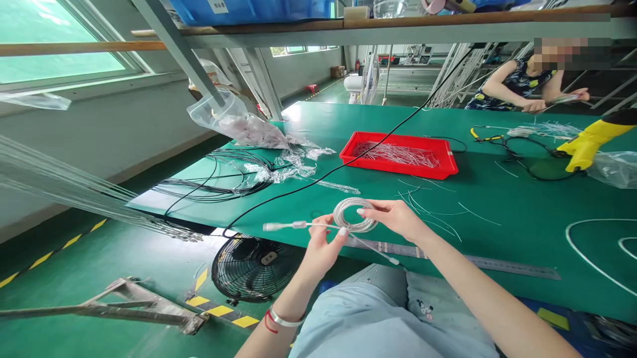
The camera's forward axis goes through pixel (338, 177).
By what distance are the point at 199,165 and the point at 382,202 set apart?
0.679 meters

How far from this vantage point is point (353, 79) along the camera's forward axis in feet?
3.855

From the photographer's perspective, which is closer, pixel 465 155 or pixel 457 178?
pixel 457 178

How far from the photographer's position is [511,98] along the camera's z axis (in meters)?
0.827

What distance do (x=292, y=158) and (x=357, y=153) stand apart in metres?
0.259

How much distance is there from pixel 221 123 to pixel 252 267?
0.811 m

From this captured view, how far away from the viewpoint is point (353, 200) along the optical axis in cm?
28.4

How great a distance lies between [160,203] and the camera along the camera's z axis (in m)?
0.463

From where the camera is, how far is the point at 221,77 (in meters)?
0.623

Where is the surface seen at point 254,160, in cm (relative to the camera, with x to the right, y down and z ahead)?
(-32.0, -8.7, 61.2)

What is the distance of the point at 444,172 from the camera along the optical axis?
1.626 ft

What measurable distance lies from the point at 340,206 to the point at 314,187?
22.6 centimetres

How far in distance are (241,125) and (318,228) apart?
557 mm

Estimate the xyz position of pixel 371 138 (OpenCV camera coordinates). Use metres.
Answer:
(0.145, -0.223, 0.690)

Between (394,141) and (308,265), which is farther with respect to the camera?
(394,141)

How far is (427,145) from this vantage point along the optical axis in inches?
25.78

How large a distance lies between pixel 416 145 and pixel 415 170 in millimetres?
235

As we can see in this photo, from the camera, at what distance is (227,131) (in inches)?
22.02

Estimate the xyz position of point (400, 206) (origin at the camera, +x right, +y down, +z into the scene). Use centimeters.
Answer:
(10.9, 6.5, 27.6)

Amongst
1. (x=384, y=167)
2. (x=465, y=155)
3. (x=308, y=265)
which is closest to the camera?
(x=308, y=265)

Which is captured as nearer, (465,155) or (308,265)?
(308,265)

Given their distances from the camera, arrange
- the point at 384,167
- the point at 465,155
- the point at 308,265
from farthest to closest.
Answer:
the point at 465,155, the point at 384,167, the point at 308,265

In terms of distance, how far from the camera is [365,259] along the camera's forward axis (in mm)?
336
